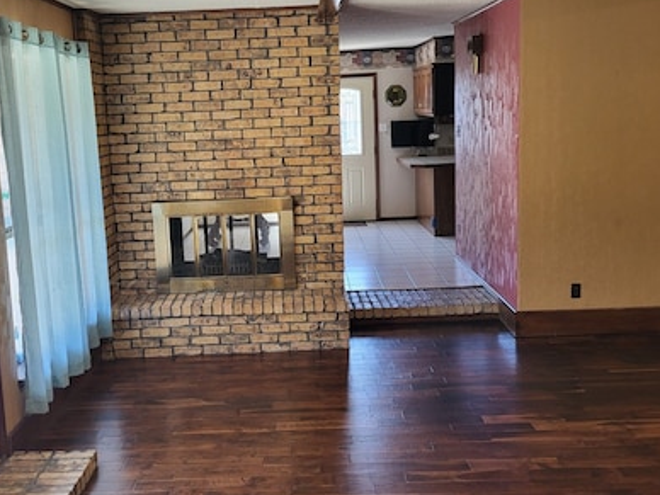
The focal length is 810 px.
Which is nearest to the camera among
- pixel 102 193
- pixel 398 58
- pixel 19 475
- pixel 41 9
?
pixel 19 475

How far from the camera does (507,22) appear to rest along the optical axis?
5595mm

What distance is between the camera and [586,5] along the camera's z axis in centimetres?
528

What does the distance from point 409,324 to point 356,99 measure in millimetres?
4768

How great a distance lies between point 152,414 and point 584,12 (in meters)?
3.65

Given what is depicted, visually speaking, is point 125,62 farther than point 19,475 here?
Yes

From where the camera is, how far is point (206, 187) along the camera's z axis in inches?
219

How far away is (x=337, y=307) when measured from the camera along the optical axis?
5437 mm

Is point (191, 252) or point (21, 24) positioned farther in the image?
point (191, 252)

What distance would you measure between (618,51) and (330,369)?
2753 millimetres

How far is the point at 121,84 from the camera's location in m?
5.37

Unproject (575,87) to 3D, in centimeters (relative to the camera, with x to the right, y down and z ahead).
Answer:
(158, -103, 539)

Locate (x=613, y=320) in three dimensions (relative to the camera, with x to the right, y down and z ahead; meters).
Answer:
(1.91, 0.50, 5.68)

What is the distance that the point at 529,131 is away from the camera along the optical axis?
5.42 metres

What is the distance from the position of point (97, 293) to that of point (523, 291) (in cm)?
283

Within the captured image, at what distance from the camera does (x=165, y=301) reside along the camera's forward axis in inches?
215

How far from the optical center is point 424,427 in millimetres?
4123

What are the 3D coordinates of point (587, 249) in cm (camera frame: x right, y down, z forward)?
(172, 1, 559)

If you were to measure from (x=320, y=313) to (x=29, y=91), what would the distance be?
8.15 ft

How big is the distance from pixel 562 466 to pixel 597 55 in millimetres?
2858

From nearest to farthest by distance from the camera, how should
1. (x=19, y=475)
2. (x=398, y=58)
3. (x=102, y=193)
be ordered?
1. (x=19, y=475)
2. (x=102, y=193)
3. (x=398, y=58)

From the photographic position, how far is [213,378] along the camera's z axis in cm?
494
